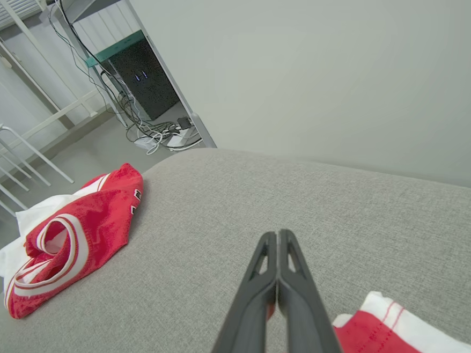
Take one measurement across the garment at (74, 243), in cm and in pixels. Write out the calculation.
Actual span ≈ 7.5 cm
Opposite edges: (51, 215), (95, 269)
Span in the image = √((95 - 51)² + (269 - 215)²) = 70 px
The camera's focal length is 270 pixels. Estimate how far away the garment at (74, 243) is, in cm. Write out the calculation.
Depth = focal length × actual span / span in the image = 270 × 7.5 / 70 = 28.9 cm
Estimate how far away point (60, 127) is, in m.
2.11
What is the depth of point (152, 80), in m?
1.77
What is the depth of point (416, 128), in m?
0.50
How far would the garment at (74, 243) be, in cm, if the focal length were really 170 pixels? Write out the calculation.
Depth = focal length × actual span / span in the image = 170 × 7.5 / 70 = 18.2 cm
